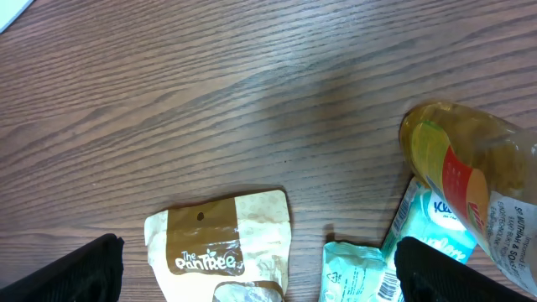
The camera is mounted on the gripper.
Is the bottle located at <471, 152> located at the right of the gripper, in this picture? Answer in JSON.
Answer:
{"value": true}
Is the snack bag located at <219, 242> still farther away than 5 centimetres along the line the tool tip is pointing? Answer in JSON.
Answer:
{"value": true}
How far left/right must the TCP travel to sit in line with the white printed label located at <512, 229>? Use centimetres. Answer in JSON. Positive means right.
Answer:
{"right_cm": 8.1}
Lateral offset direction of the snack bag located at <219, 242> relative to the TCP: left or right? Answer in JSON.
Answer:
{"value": "left"}
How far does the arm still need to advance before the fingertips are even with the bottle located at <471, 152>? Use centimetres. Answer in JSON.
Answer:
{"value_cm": 3.5}
